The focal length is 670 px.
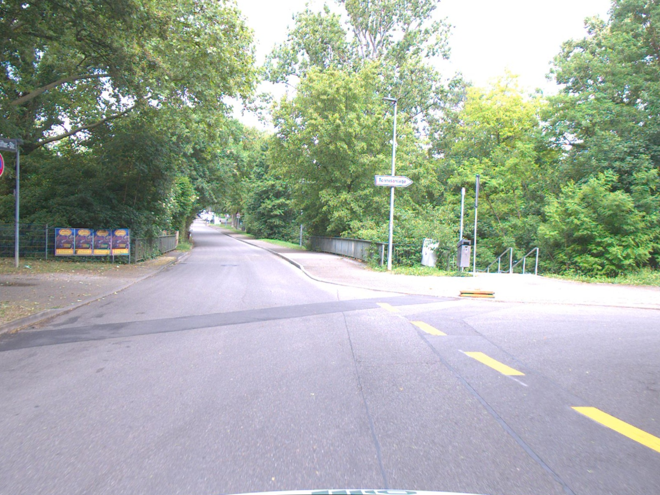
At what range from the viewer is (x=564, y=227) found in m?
28.1

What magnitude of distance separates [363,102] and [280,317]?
3260 centimetres

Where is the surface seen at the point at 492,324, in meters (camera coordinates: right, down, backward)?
(2.84, 1.28, -11.63)

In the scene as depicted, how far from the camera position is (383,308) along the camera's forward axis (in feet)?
45.6

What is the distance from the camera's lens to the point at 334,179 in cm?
4070

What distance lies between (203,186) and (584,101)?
31.6 metres

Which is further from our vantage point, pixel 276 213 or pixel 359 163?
pixel 276 213

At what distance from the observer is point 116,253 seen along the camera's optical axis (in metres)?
27.0

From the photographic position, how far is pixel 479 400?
6.38 metres

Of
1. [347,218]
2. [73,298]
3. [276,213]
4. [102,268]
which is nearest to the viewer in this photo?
[73,298]

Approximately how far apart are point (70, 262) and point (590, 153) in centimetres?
2336

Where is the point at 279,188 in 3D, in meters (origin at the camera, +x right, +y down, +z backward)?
(-5.77, -6.44, -76.23)

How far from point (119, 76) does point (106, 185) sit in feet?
46.4

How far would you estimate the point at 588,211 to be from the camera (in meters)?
28.1

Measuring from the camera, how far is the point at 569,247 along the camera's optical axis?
2861cm

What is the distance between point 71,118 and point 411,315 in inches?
1084

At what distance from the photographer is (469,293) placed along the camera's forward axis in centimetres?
1698

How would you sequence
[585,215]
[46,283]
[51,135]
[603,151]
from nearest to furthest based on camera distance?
[46,283], [585,215], [603,151], [51,135]

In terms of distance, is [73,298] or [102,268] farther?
[102,268]

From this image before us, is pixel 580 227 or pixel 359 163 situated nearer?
pixel 580 227

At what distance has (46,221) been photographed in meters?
26.1

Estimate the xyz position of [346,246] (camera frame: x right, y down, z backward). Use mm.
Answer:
(878, -53, -35655)

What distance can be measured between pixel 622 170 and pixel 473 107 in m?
21.4
